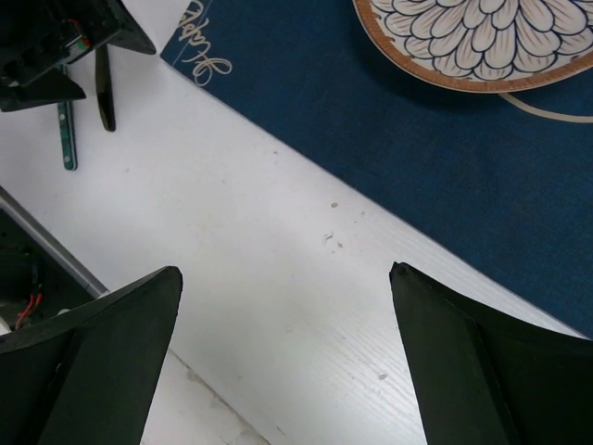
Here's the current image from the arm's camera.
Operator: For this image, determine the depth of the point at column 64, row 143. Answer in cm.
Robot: approx. 38.9 cm
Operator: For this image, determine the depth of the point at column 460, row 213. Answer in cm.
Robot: approx. 27.1 cm
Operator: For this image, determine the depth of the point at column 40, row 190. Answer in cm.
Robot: approx. 41.1 cm
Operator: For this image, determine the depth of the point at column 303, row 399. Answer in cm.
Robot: approx. 31.1 cm
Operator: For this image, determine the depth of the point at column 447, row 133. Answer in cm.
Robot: approx. 27.3 cm
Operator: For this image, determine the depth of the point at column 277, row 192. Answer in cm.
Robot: approx. 31.9 cm
